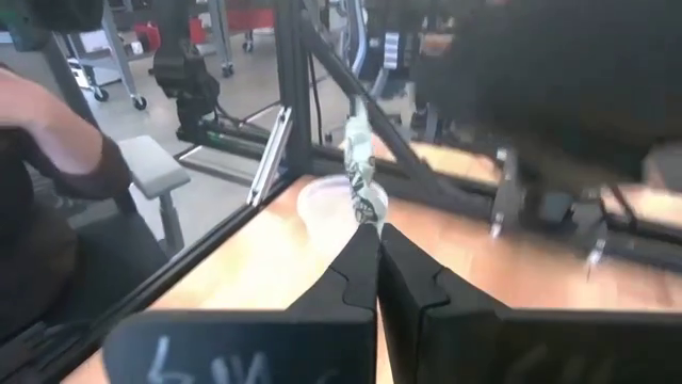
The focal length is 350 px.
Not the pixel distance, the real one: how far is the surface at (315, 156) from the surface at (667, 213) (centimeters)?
48 centimeters
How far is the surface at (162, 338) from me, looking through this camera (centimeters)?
4 centimeters
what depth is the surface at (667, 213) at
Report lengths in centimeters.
43 centimeters
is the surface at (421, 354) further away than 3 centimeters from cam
yes
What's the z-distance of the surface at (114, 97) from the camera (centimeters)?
272 centimeters
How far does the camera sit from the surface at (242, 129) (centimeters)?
67 centimeters
